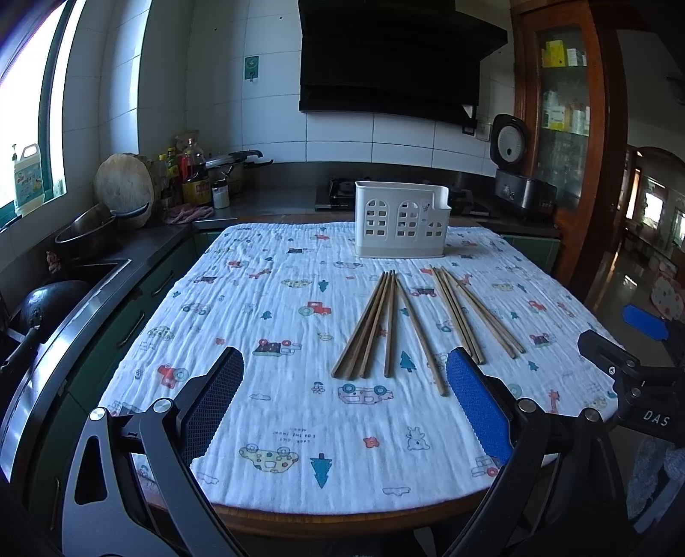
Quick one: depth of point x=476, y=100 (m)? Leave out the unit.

1.021

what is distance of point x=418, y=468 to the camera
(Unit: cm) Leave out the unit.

17.8

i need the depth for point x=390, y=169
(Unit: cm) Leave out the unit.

126.5

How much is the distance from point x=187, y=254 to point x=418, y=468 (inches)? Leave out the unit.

35.1

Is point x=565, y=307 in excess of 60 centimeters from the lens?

No

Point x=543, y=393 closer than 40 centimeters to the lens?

Yes

